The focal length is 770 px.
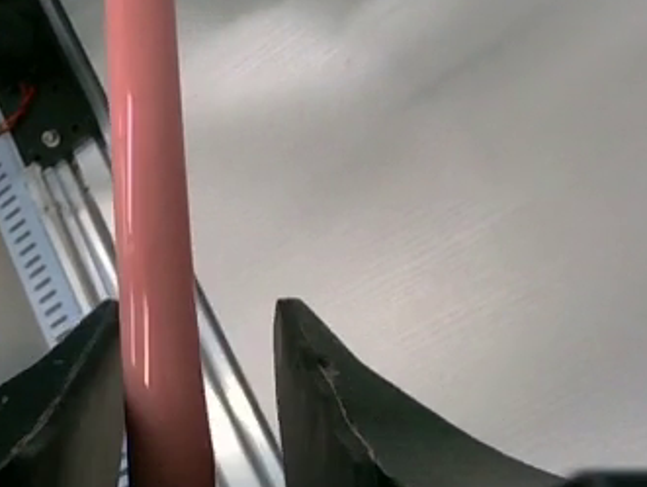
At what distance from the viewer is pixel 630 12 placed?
452mm

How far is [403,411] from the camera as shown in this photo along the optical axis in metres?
0.092

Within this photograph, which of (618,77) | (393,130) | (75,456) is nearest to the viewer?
(75,456)

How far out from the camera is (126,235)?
4.34 inches

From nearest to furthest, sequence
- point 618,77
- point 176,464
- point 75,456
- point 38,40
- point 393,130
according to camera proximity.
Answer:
1. point 75,456
2. point 176,464
3. point 618,77
4. point 393,130
5. point 38,40

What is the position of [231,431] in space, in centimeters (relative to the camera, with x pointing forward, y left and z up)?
(51.6, 6.2, -12.5)

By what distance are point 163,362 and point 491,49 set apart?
412mm

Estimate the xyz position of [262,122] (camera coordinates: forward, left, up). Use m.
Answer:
(0.523, 0.042, 0.083)

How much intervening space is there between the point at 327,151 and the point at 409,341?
0.132 m

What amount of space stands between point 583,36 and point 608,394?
203 millimetres

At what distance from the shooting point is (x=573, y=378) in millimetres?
451

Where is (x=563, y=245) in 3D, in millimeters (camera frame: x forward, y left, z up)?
(457, -135, -1)

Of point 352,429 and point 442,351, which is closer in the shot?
point 352,429

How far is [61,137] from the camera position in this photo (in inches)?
22.19

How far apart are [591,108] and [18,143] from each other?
41.0 centimetres

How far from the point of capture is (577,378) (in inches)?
17.74

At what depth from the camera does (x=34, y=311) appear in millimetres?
574

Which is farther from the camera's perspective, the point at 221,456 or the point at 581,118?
the point at 221,456

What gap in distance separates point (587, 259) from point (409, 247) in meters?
0.100

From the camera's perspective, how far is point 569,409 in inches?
17.77

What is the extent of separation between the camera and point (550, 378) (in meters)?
0.455

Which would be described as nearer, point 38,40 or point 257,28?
point 257,28

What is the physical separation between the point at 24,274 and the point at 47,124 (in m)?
0.119
